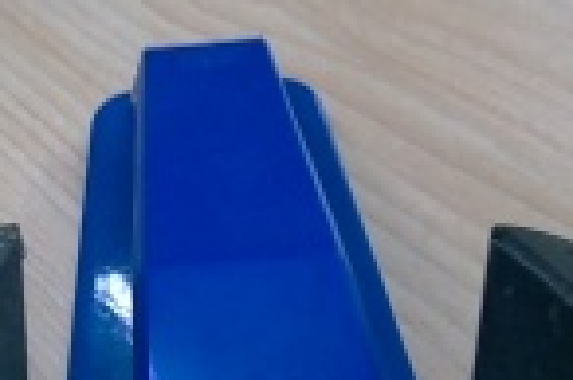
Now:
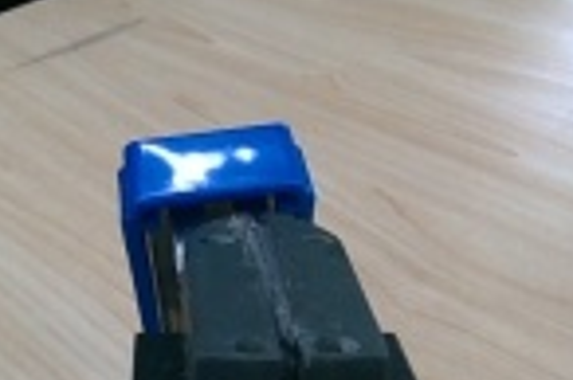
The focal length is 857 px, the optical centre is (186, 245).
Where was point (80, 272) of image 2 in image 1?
out of view
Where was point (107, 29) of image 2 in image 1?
out of view
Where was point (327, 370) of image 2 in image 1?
on the gripper
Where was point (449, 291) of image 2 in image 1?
out of view
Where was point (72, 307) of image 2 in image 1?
out of view
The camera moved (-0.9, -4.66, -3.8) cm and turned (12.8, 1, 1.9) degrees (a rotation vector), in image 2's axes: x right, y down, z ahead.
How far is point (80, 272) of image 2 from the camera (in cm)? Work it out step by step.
Match in image 1: out of view, so can't triangulate
Estimated depth ≈ 30.4 cm
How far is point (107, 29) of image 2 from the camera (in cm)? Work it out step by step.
Match in image 1: out of view, so can't triangulate
Estimated depth ≈ 47.3 cm
